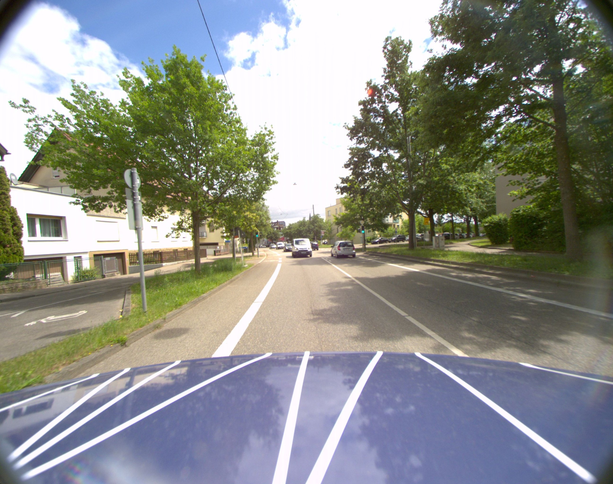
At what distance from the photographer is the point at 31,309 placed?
7.42 meters

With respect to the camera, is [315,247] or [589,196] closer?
[589,196]

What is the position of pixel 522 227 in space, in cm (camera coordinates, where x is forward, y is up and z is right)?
(1394, 110, 1389)

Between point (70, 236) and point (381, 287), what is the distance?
20.1m

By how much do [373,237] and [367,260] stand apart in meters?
42.7

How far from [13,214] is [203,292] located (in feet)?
42.2

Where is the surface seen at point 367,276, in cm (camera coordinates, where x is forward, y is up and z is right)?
(999, -151, 276)

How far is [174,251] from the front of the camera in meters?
25.5

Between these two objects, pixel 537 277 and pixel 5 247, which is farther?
pixel 5 247

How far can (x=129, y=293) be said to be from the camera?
27.3 ft

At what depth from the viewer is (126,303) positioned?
6.60m

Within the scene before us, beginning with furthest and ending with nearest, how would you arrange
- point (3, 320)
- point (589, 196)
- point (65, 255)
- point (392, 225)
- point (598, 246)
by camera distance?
point (392, 225), point (65, 255), point (589, 196), point (598, 246), point (3, 320)

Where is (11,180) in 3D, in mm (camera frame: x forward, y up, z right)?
(12331, 3676, -16990)

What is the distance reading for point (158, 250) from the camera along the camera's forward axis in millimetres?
22892

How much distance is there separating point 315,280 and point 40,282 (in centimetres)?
1483

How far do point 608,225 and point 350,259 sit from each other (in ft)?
46.9

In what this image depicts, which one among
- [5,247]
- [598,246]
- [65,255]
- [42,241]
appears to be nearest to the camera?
[598,246]

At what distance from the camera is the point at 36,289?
1108cm

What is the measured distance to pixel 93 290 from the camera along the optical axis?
10908mm

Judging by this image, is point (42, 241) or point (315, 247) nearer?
point (42, 241)

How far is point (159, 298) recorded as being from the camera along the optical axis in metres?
6.78

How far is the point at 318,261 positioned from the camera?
18.5 m

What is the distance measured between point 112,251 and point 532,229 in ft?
99.8
